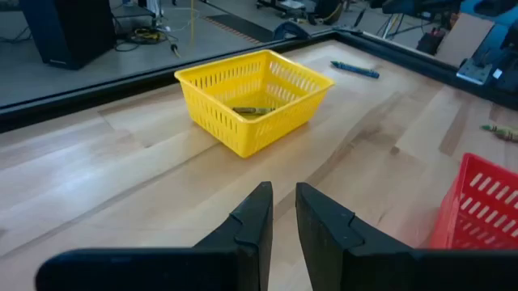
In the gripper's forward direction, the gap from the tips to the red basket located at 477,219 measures 4.4 inches.
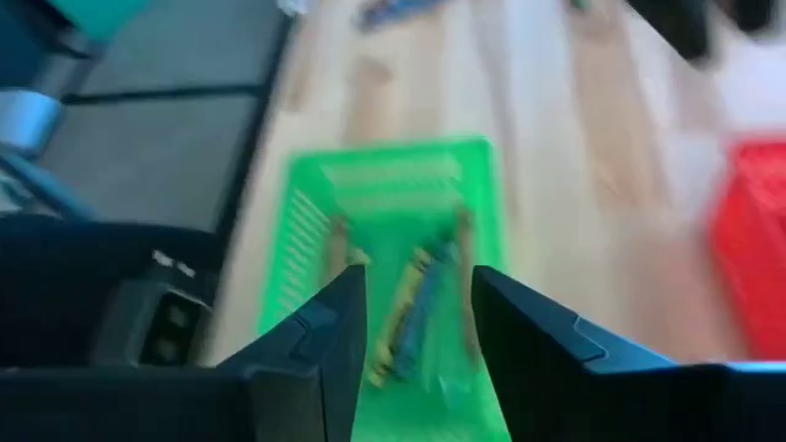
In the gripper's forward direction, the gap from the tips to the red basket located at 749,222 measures 2.7 inches.
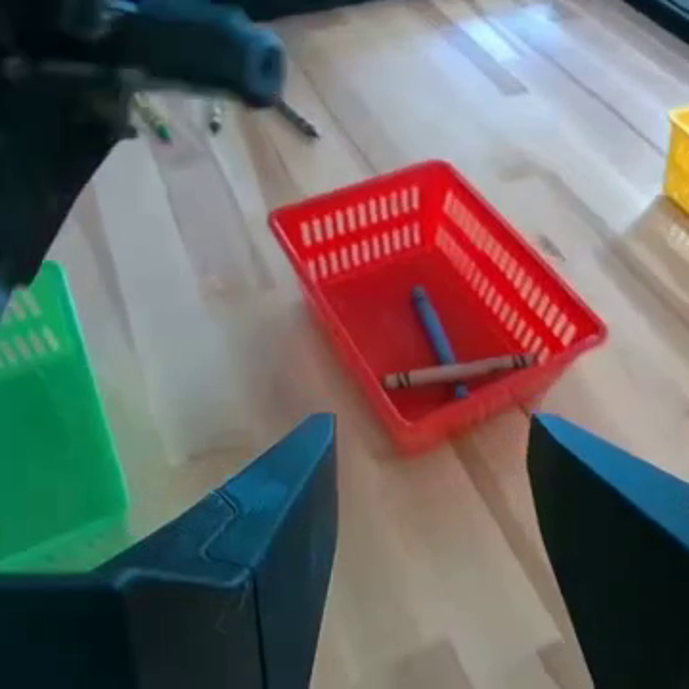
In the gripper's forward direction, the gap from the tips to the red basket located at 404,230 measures 11.1 inches.
